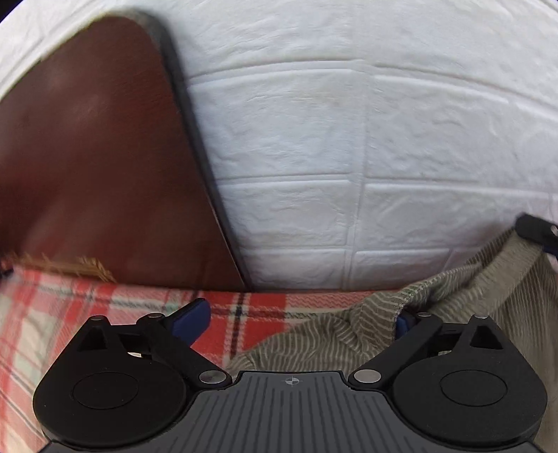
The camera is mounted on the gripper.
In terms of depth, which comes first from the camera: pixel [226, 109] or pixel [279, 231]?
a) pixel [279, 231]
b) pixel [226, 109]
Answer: b
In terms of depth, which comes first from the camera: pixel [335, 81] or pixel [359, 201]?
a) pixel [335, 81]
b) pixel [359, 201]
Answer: a
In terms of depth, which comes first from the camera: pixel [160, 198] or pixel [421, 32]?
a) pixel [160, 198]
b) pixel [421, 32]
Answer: b
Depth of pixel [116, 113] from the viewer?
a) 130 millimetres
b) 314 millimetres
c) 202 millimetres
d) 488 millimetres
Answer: a
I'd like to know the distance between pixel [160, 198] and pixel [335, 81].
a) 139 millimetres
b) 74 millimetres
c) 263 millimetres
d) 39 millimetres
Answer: a
